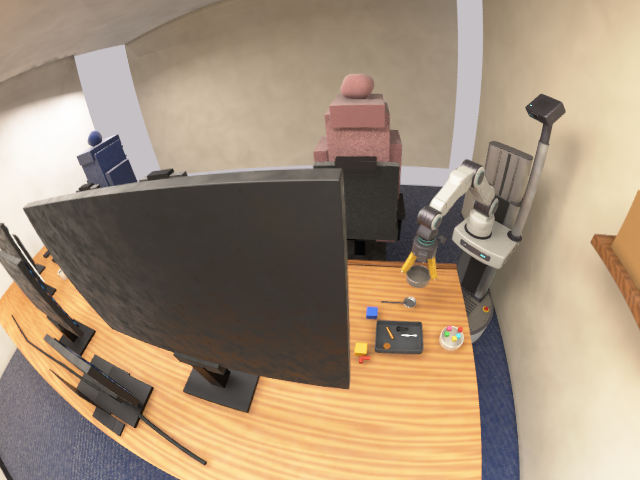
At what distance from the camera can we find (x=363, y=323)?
1032mm

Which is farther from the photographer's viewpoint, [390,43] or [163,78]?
[163,78]

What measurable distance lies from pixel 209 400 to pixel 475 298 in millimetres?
1668

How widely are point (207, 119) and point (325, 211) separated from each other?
4398mm

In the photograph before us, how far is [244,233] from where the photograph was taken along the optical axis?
339mm

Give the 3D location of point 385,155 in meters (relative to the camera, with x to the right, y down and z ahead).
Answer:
(0.409, -0.528, 1.597)

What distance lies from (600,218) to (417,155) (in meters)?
3.177

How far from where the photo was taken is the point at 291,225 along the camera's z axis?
0.316 meters

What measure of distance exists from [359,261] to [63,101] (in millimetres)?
4298

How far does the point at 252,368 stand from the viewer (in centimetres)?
66.3

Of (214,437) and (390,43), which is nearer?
(214,437)

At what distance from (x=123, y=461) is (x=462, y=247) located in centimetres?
251.4

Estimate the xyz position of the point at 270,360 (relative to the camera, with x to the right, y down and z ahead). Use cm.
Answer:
(-11.9, 28.9, 59.6)

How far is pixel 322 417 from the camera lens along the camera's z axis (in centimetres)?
75.3

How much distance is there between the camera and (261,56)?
3073 mm

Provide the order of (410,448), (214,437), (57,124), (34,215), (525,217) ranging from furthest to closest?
(57,124), (525,217), (214,437), (410,448), (34,215)

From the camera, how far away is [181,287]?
1.514ft

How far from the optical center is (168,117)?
12.617 ft

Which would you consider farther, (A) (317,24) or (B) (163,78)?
(B) (163,78)

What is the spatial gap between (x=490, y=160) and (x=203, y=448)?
5.741 feet

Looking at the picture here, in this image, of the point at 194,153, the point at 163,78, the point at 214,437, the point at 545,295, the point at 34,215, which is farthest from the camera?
the point at 194,153

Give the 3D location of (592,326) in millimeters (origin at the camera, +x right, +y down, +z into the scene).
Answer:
(1165, 370, 686)

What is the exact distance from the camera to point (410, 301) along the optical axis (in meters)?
1.077
